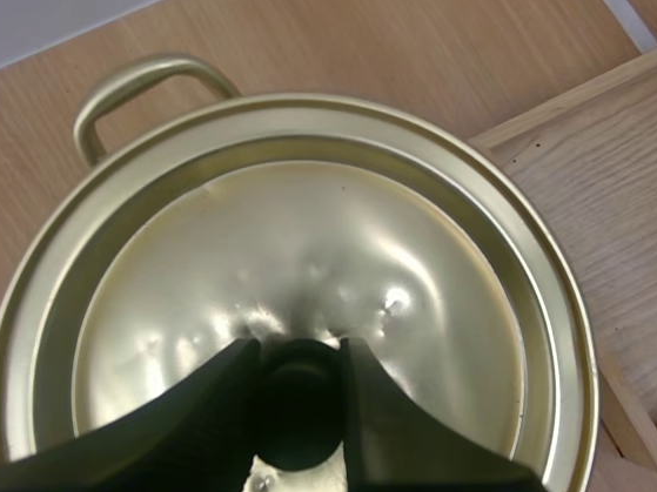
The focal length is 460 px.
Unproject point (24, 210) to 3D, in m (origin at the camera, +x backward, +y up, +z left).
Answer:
(-0.222, 0.017, 0.145)

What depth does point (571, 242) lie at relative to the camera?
8.27 inches

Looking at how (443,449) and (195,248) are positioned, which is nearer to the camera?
(443,449)

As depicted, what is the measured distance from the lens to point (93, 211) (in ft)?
0.446

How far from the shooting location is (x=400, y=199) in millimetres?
142

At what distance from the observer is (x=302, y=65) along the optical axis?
0.773 ft

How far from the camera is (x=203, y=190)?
144 millimetres

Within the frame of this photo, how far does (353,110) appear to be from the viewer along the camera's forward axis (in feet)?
0.448

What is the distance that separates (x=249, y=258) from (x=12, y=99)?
0.587 ft

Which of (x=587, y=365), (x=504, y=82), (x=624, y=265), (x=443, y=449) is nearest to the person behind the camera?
(x=443, y=449)

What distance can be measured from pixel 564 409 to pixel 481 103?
157 millimetres

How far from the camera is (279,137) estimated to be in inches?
5.45

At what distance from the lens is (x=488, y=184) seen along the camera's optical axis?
0.135 m

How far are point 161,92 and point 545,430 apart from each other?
22.3 cm

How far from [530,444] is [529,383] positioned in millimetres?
18

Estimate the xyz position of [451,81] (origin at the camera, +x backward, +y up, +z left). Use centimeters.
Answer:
(-23.4, 8.6, -6.4)

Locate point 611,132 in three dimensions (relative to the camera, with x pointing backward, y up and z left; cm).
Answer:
(-21.9, 5.7, -14.1)

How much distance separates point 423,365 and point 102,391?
0.097 m

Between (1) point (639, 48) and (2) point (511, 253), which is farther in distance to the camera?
(1) point (639, 48)

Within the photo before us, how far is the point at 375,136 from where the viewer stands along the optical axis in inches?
5.38

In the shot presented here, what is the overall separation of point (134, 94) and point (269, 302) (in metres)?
0.075

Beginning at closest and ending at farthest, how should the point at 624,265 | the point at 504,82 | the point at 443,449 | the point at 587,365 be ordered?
1. the point at 443,449
2. the point at 587,365
3. the point at 624,265
4. the point at 504,82

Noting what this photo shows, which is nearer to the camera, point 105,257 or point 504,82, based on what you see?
point 105,257
